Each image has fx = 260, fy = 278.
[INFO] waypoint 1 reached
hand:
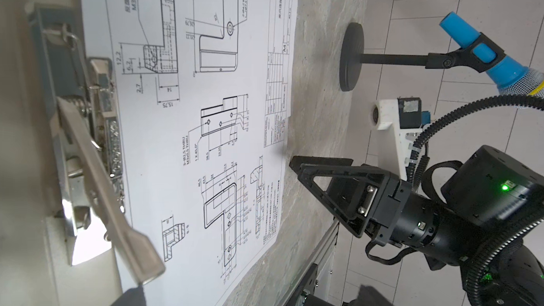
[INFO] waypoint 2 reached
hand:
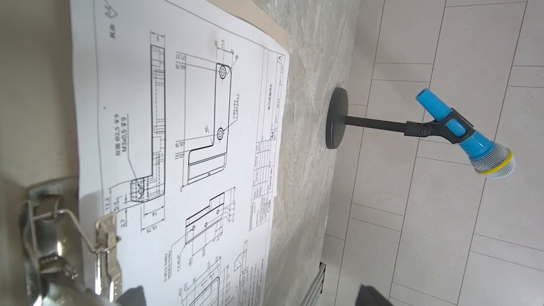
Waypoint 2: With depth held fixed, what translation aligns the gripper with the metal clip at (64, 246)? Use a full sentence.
Pointing the fingers straight at the metal clip at (64, 246) calls for a shift of 7.5 centimeters to the left and 0.9 centimeters up.

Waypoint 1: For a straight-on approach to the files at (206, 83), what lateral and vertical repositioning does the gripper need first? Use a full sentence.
The alignment correction needed for the files at (206, 83) in the gripper's own frame is 2.8 centimeters to the left and 4.8 centimeters up.

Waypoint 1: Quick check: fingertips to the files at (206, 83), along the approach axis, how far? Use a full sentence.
Only counting the approach direction, the files at (206, 83) are forward of the fingertip plane by 10.8 centimeters.

